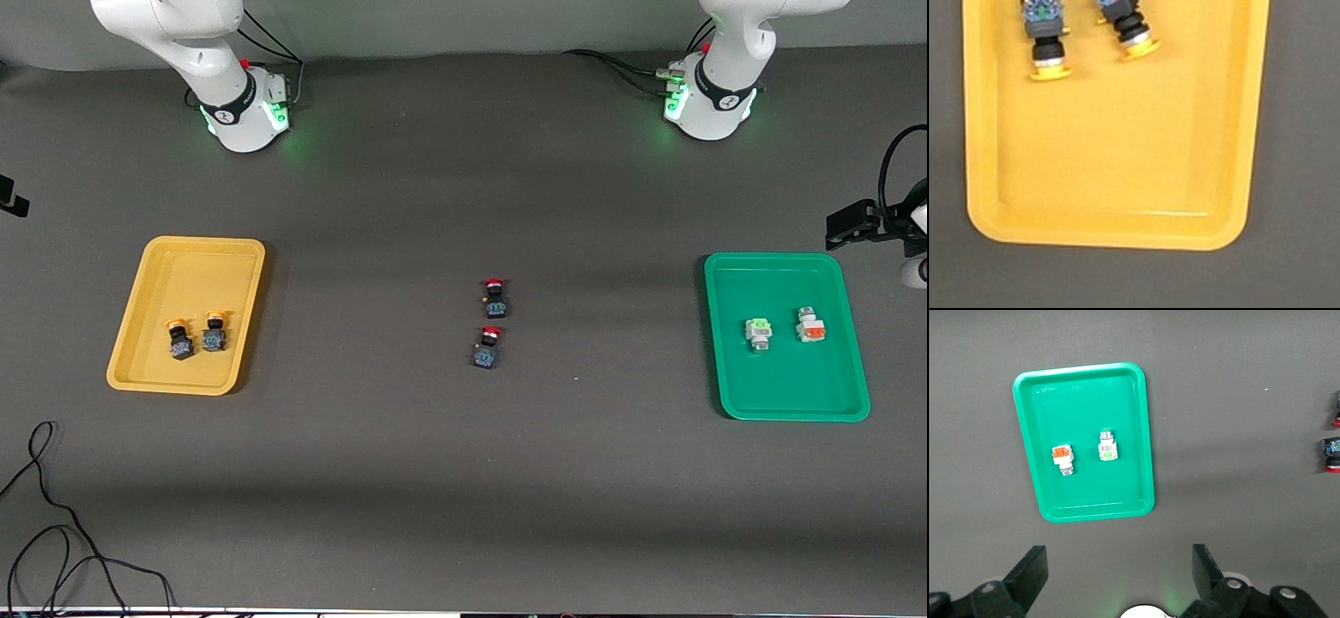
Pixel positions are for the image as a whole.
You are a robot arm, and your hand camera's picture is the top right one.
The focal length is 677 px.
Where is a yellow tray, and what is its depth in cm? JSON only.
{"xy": [1109, 164], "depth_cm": 66.0}
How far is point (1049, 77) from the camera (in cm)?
61.5
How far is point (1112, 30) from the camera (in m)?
0.621
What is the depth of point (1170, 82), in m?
0.633
